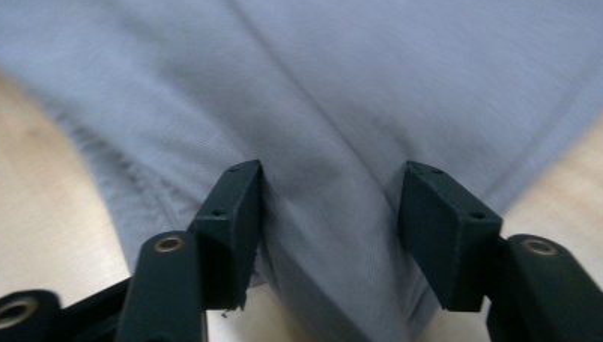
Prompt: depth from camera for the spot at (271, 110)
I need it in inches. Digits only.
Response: 4.2

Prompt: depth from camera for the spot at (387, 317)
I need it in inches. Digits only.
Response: 3.2

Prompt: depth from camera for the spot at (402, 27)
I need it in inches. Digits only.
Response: 5.3

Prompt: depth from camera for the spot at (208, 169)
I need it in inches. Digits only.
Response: 4.0

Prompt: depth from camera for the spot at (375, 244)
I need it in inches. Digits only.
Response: 3.6

